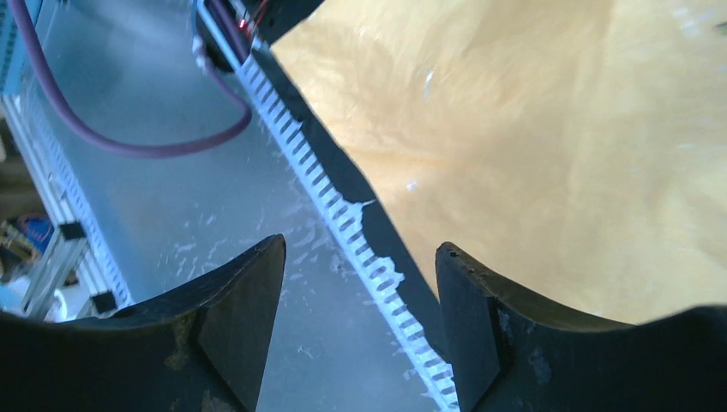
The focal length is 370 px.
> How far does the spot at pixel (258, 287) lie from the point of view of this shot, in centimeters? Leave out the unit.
11.7
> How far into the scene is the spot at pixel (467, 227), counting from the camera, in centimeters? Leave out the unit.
24.1
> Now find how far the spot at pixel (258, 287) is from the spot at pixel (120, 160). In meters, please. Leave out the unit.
0.444
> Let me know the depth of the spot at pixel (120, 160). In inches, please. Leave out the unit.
18.0
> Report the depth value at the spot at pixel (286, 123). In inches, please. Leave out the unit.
12.2
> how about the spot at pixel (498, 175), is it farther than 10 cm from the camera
yep
